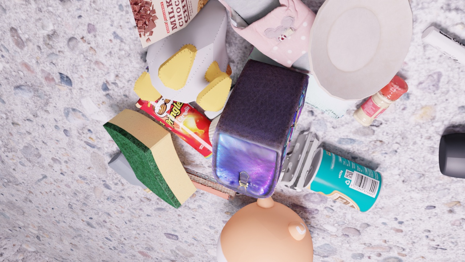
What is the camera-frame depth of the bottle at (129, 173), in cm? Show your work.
Edges: (117, 152), (149, 193)
True size across the view ≈ 16.5 cm
Size in the image = √((149 − 117)² + (193 − 152)²) = 52 px
Focal length ≈ 330 px
Distance = focal length × true size ÷ size in the image = 330 × 16.5 ÷ 52 = 104.7 cm
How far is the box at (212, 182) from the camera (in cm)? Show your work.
Edges: (187, 175), (236, 193)
True size across the view ≈ 15.5 cm
Size in the image = √((236 − 187)² + (193 − 175)²) = 52 px
Distance = focal length × true size ÷ size in the image = 330 × 15.5 ÷ 52 = 98.4 cm
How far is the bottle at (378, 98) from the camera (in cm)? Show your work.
Edges: (357, 121), (404, 80)
True size across the view ≈ 11.6 cm
Size in the image = √((404 − 357)² + (121 − 80)²) = 62 px
Distance = focal length × true size ÷ size in the image = 330 × 11.6 ÷ 62 = 61.7 cm
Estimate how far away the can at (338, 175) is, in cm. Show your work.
Edges: (310, 166), (378, 195)
True size across the view ≈ 16.7 cm
Size in the image = √((378 − 310)² + (195 − 166)²) = 74 px
Distance = focal length × true size ÷ size in the image = 330 × 16.7 ÷ 74 = 74.5 cm
